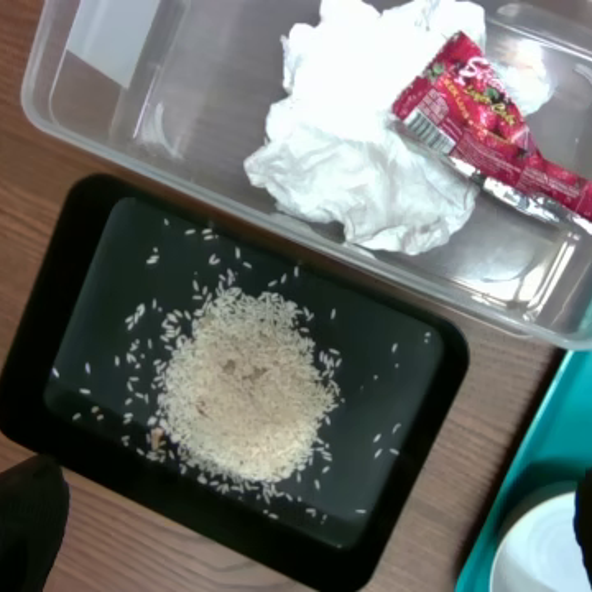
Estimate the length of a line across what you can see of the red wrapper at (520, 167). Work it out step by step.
Real size ≈ 12.5 cm
Edge pixels: (425, 71), (579, 226)
Size in pixels = √((579 − 425)² + (226 − 71)²) = 218 px
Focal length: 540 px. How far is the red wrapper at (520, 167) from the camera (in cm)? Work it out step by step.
Distance = focal length × real size ÷ size in pixels = 540 × 12.5 ÷ 218 = 31.0 cm
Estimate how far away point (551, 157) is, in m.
0.333
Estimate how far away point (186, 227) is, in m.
0.367
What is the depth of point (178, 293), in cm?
37.0
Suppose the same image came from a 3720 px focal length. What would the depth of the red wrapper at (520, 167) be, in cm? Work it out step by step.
Distance = focal length × real size ÷ size in pixels = 3720 × 12.5 ÷ 218 = 213.3 cm
